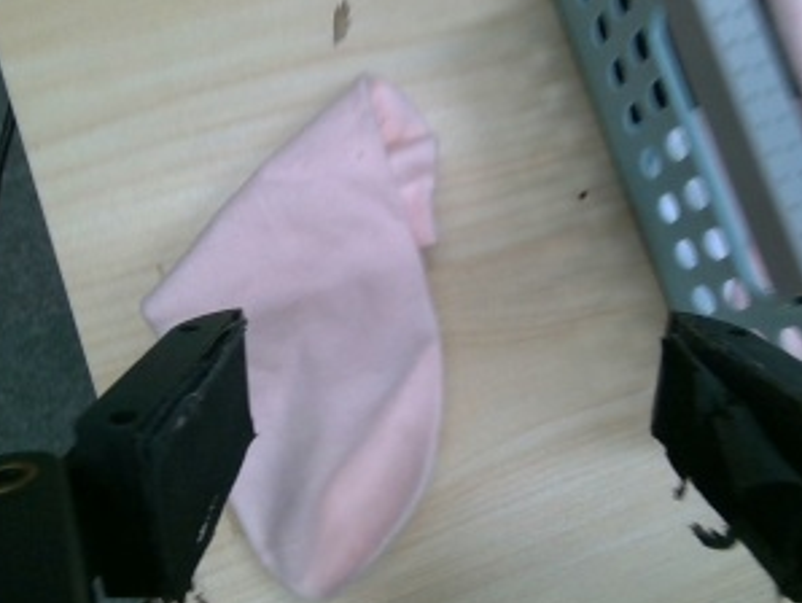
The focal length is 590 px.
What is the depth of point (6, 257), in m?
0.803
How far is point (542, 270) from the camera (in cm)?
19.8
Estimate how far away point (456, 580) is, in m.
0.187
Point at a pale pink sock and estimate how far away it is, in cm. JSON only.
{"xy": [302, 257], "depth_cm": 18.1}
